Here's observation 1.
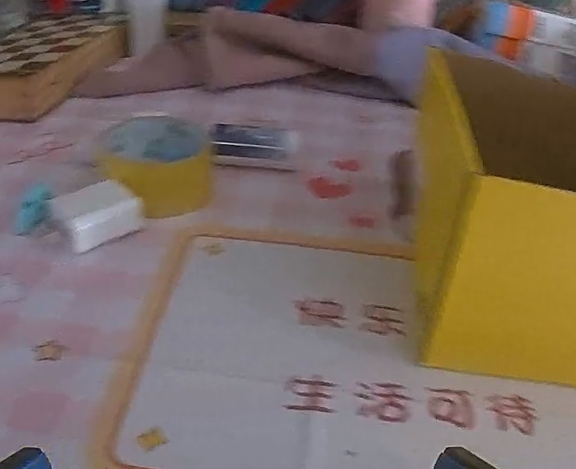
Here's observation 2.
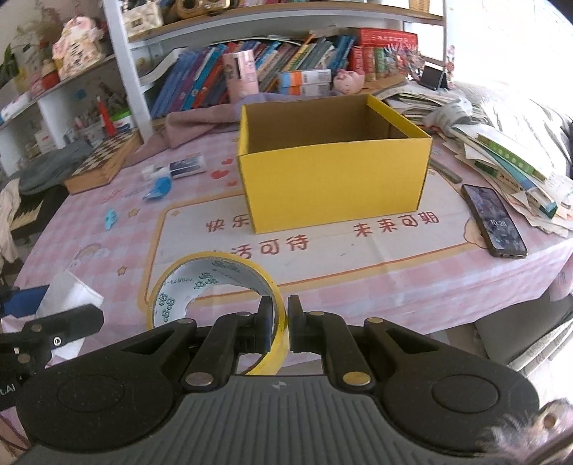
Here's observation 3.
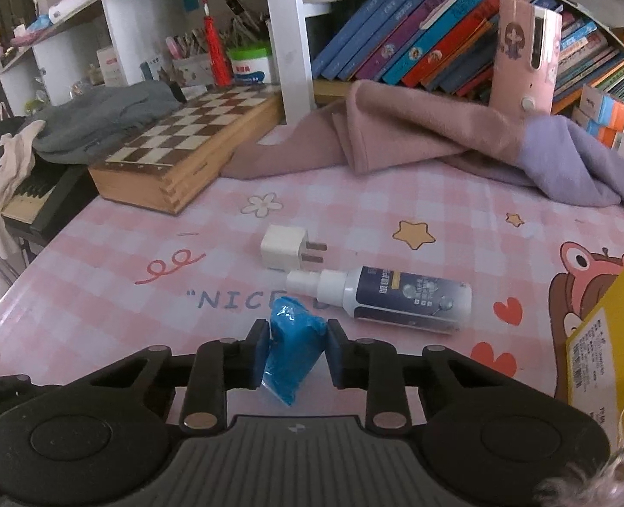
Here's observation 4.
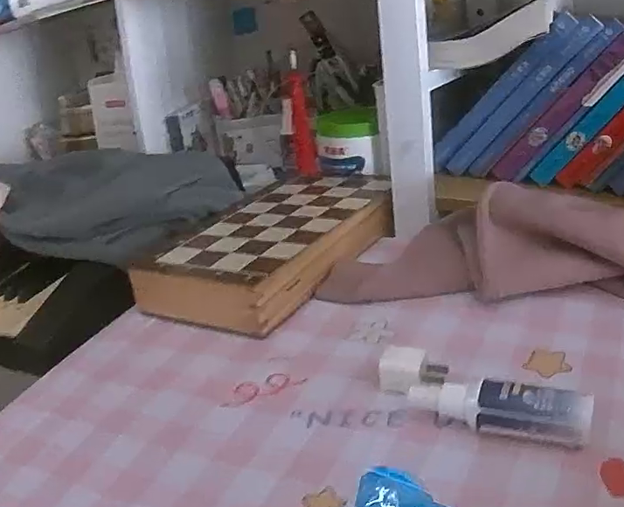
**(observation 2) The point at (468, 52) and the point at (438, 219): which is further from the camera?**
the point at (468, 52)

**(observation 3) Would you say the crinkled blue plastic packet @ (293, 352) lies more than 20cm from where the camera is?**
no

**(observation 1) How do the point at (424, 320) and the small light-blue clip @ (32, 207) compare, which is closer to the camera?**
the point at (424, 320)

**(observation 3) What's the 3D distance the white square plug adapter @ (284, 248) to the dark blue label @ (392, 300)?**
8.5cm

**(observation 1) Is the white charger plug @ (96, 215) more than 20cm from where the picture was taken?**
yes

